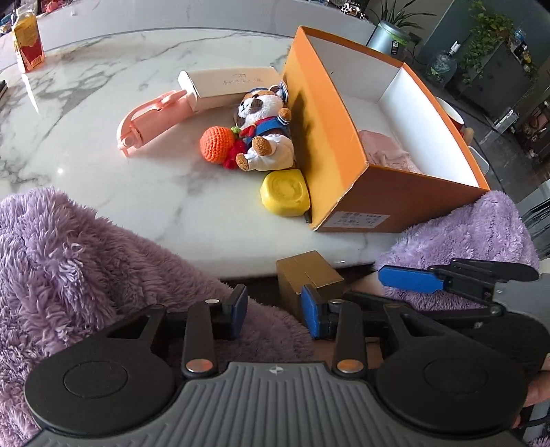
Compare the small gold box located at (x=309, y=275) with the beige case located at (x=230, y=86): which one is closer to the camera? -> The small gold box.
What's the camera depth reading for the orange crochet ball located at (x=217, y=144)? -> Looks like 25.3 centimeters.
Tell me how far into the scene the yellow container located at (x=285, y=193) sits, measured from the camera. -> Depth: 26.6 centimeters.
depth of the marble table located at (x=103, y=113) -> Looks like 27.7 centimeters.
